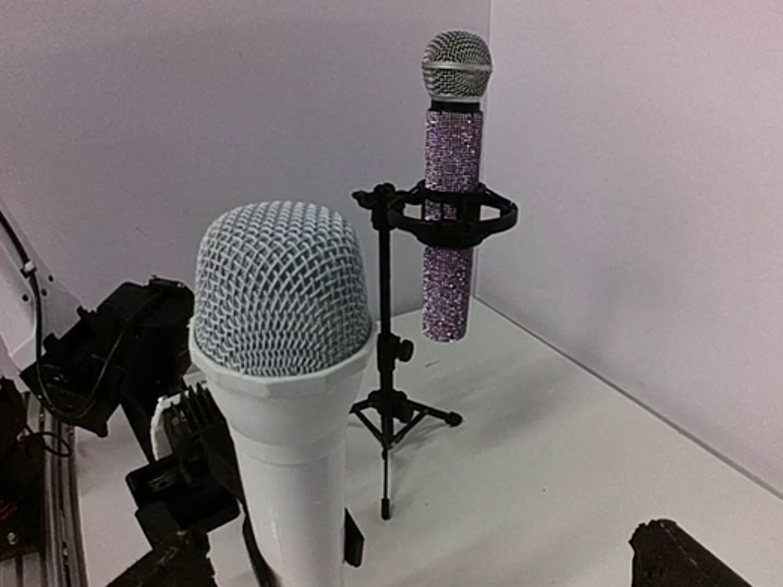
Switching this landscape shot to portrait by rotating it 90 degrees to the right, is the white microphone seen at <282, 328> below or above the purple mic seen at <455, 63>?
above
The gripper is over the white microphone seen at <282, 328> and must go to the purple mic seen at <455, 63>. Which way across the image should it move, right or left?
right
If the purple mic seen at <455, 63> were perfectly sharp in this shot, would any blur on the white microphone seen at <282, 328> come from it being behind the focus or in front of the focus?
in front of the focus
If you scatter-plot the objects' pixel coordinates on matplotlib's default y-up axes without inverting them, which of the purple mic seen at <455, 63> or the white microphone seen at <282, 328> is plotted higher?
the white microphone
